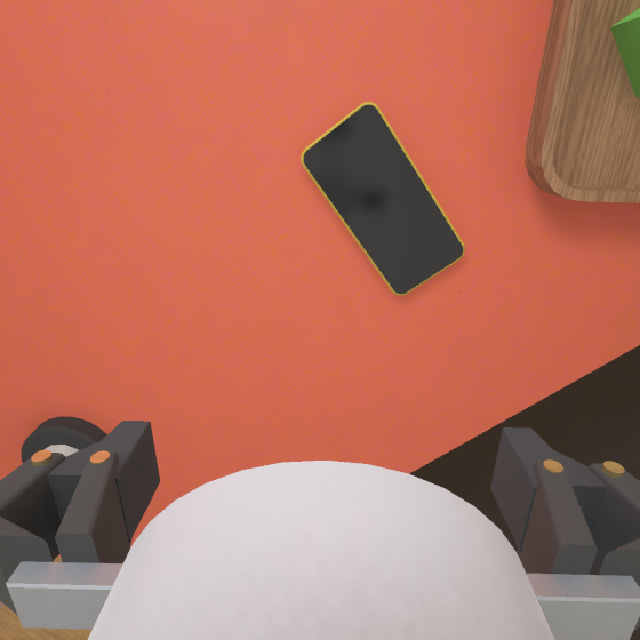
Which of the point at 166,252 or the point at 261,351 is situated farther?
the point at 261,351

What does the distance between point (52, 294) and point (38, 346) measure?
5.8cm

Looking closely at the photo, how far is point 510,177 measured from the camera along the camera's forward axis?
363mm

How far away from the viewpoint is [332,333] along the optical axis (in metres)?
0.419

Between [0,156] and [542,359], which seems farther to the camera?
[542,359]

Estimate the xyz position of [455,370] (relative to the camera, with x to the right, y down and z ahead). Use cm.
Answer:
(12.8, 4.8, 43.2)

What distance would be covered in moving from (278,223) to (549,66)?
0.745 ft

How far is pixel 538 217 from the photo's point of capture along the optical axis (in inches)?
14.76

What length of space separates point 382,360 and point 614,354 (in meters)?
0.214

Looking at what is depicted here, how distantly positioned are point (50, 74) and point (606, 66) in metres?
0.409

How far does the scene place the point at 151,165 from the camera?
364mm

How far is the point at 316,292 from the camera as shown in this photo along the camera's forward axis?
403mm

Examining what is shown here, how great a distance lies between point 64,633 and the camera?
1900 millimetres

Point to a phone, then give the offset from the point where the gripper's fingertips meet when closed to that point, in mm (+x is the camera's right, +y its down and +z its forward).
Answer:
(383,199), offset (49, -138, 224)

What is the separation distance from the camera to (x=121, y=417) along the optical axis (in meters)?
0.459

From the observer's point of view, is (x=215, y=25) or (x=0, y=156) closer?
(x=215, y=25)

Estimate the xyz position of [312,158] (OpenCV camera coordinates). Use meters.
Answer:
(-0.006, -0.125, 0.352)

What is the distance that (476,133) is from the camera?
1.151 ft
